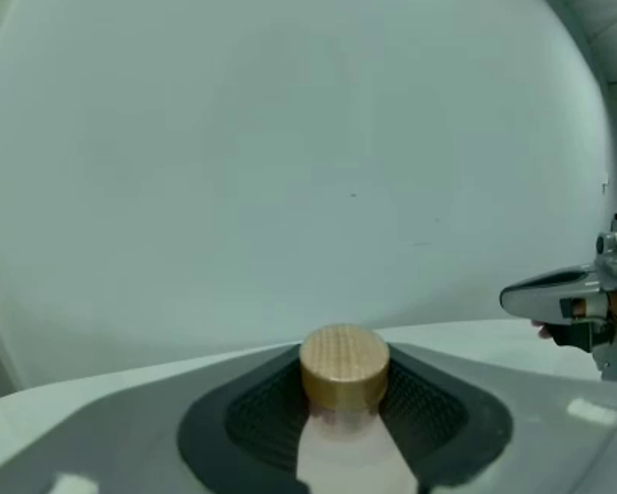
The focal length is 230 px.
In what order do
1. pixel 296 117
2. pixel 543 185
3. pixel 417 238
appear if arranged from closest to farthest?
1. pixel 296 117
2. pixel 417 238
3. pixel 543 185

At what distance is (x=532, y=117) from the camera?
17.19 inches

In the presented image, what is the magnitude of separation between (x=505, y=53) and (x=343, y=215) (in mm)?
668

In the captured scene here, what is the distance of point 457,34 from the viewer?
312 millimetres

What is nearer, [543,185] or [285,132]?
[285,132]

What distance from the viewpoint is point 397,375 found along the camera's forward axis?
8.1cm

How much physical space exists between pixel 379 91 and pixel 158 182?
355 millimetres

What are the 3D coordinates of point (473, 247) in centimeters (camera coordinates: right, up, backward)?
(38.7, -0.7, -45.8)

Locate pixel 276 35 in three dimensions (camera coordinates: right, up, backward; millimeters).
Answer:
(-54, 297, -249)

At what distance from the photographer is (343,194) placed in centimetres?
34.0

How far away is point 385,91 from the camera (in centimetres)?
31.3

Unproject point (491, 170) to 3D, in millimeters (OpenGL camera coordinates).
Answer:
(432, 178, -423)

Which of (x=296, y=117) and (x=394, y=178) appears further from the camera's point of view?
(x=394, y=178)

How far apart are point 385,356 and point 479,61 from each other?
2.130 feet

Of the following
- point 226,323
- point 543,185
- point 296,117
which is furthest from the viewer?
point 543,185

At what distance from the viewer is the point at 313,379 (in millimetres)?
86

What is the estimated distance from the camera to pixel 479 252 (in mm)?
470

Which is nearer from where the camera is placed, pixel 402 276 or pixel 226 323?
pixel 226 323

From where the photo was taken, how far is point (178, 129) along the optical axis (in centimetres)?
25.6

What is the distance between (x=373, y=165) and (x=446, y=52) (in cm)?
31.5

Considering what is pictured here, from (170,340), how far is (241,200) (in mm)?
240

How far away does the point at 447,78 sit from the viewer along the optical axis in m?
0.33

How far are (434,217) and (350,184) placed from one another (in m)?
0.20
